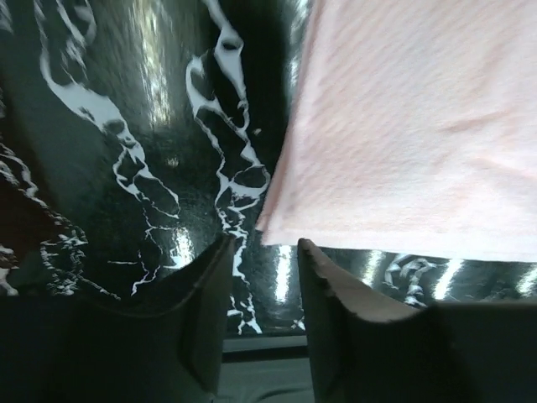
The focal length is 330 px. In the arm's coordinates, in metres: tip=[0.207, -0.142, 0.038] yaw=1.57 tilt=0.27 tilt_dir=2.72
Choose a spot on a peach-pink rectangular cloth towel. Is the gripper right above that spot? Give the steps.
Peach-pink rectangular cloth towel: pixel (409, 157)
Where the gripper would land: (259, 205)
Gap right in the picture ~ 0.075 m
Gap up in the picture ~ 0.029 m
Picture right, in the arm's axes = (cos(yaw), sin(yaw)) = (cos(1.57), sin(1.57)) = (0.001, 1.000)
Picture up, in the arm's axes = (-sin(yaw), cos(yaw)) = (-1.000, 0.001)
Move = gap right * picture right + gap up * picture up = 0.075 * (0.001, 1.000) + 0.029 * (-1.000, 0.001) = (-0.029, 0.075) m
New position = tip + move = (0.207, -0.142) + (-0.029, 0.075) = (0.178, -0.067) m
Distance to move = sqrt((-0.029)**2 + 0.075**2) = 0.080 m
Lined up (within 0.02 m)? 0.080 >= 0.02, so no
